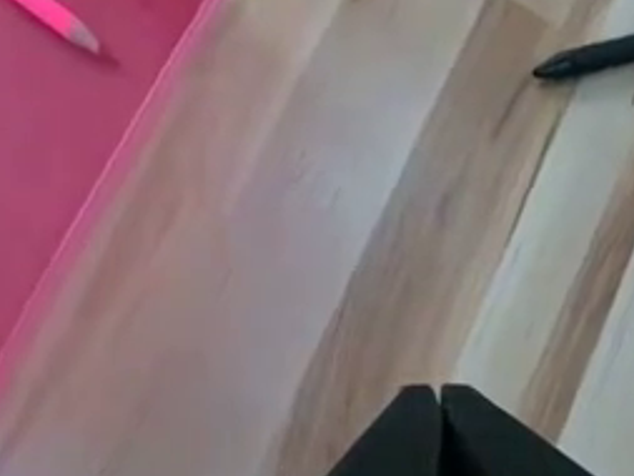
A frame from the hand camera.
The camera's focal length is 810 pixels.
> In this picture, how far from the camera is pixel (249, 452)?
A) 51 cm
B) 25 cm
B
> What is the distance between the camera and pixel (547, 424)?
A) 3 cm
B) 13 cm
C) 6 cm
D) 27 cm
D
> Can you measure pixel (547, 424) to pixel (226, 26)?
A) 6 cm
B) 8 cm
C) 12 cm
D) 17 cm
D
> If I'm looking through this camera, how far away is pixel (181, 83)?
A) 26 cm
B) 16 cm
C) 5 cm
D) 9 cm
A
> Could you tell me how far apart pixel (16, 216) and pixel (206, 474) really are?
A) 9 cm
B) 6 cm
A
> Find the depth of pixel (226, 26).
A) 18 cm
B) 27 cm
B
